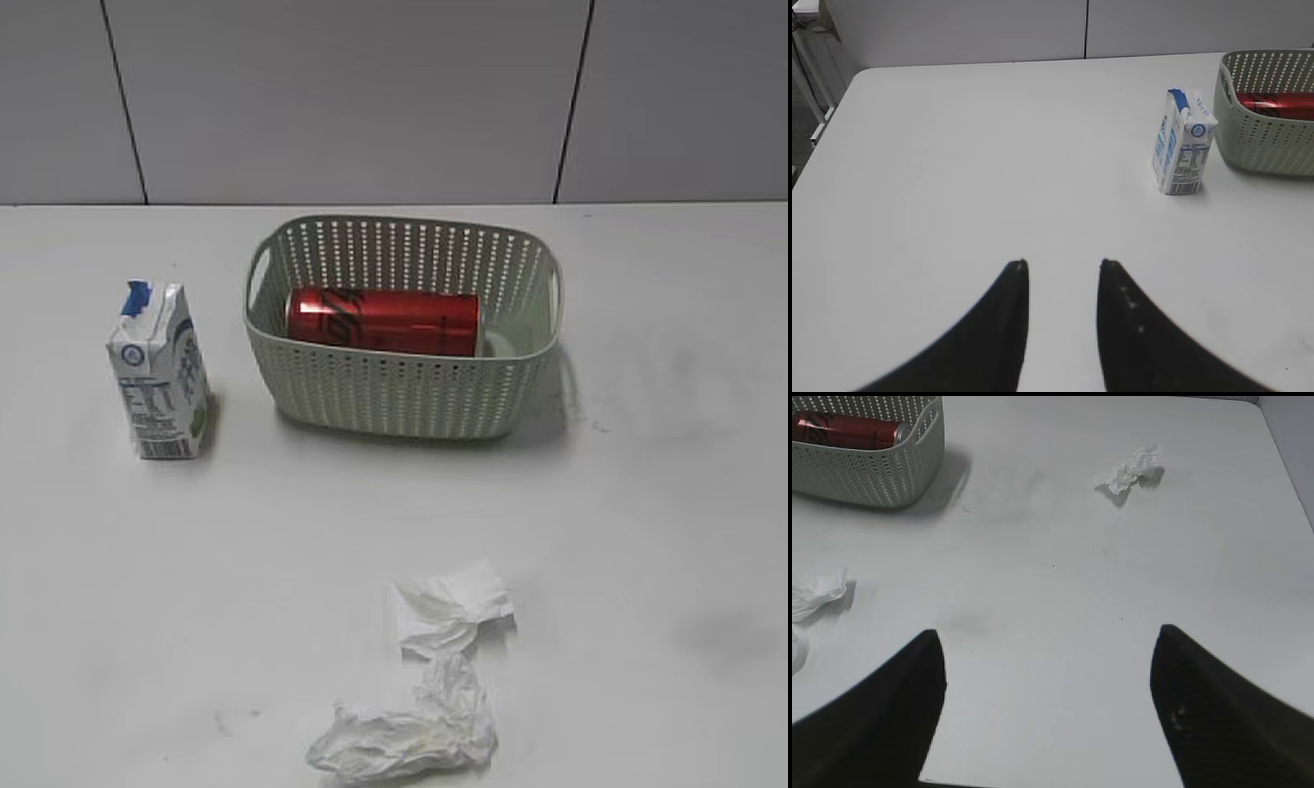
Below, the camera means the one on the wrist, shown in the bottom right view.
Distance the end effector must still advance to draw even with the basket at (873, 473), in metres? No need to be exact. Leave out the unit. 0.31
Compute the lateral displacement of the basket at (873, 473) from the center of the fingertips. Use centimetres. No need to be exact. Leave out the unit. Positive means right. -17
